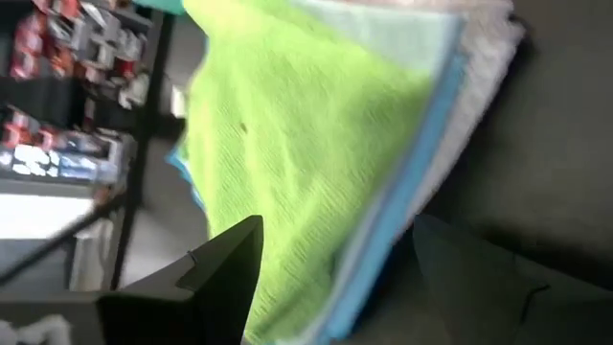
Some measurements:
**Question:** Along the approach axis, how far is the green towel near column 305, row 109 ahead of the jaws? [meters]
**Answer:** 0.044 m

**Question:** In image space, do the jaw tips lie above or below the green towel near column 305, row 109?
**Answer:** below

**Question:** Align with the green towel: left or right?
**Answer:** left

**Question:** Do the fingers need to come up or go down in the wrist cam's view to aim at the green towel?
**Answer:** up

